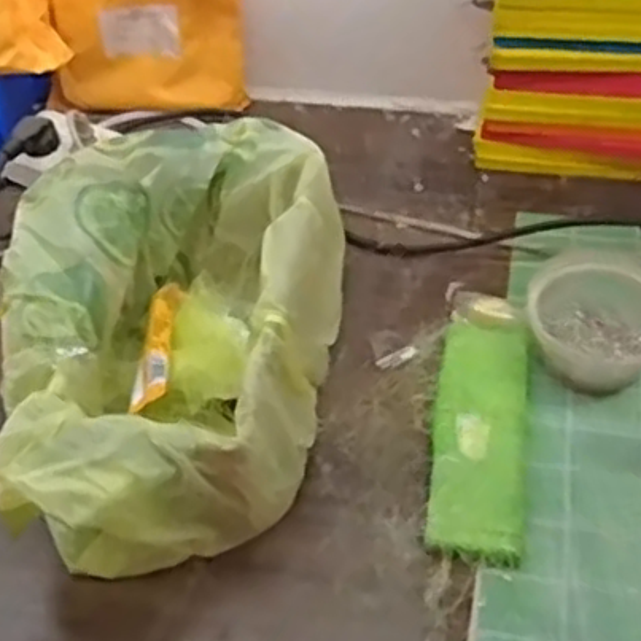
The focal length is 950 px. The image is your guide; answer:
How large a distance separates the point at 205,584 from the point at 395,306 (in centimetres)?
26.3

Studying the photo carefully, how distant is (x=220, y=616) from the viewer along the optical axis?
1.791 feet

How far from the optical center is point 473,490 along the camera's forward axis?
58.7cm

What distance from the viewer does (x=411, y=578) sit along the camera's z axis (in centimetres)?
55.6

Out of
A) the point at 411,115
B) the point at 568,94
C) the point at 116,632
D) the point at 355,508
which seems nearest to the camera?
the point at 116,632

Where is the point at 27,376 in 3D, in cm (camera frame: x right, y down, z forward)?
(-17.2, 3.3, 54.9)

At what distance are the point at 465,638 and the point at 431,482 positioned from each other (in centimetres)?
9.7

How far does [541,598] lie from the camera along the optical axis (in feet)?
1.805

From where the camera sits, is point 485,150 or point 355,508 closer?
point 355,508

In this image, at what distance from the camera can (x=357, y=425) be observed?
638 millimetres

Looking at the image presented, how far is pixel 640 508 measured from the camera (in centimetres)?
59.3

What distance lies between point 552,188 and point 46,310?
43.5 cm

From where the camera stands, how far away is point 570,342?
652 millimetres

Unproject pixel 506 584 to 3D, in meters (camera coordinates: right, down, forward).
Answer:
(0.107, 0.152, 0.555)

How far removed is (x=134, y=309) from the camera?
0.657m

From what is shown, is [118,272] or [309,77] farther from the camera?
[309,77]

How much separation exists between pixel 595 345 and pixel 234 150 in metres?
0.278

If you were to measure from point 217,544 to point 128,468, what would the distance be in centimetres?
9.6

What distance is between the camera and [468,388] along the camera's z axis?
64.3 centimetres

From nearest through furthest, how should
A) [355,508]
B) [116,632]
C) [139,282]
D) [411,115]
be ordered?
[116,632] → [355,508] → [139,282] → [411,115]

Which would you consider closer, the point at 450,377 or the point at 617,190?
the point at 450,377

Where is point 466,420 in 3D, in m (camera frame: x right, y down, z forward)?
(0.094, 0.065, 0.621)

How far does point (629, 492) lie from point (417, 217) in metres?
0.281
